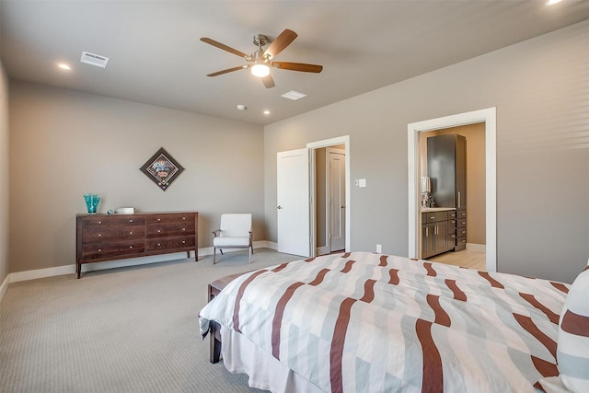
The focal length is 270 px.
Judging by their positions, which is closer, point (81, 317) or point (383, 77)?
point (81, 317)

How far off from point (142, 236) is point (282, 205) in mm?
2604

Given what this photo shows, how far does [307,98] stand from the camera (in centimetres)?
455

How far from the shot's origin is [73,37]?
9.05ft

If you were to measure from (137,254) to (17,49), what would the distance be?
115 inches

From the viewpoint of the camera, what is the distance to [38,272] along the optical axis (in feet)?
12.9

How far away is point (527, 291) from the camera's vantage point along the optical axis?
1499 millimetres

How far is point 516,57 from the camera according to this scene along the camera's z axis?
2926mm

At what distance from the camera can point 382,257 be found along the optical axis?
7.50 feet

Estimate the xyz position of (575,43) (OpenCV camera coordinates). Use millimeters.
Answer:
(2680, -1456, 2609)

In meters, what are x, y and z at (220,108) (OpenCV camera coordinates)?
(-1.36, -1.62, 5.03)

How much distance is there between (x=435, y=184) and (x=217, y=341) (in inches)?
210

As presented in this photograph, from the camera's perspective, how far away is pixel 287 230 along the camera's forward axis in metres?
5.61

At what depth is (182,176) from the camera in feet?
17.1

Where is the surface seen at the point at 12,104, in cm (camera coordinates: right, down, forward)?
(-389, -127, 377)

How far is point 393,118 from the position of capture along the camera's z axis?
13.1ft

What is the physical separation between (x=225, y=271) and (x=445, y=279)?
3.31 meters

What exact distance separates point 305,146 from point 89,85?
3515 millimetres

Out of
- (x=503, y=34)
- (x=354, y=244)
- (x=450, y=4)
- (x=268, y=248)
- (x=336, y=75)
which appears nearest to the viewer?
(x=450, y=4)

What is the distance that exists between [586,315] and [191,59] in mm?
3712

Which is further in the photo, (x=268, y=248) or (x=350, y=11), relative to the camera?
(x=268, y=248)

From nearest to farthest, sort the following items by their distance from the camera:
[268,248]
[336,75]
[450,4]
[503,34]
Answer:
[450,4], [503,34], [336,75], [268,248]

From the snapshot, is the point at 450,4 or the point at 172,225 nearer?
the point at 450,4
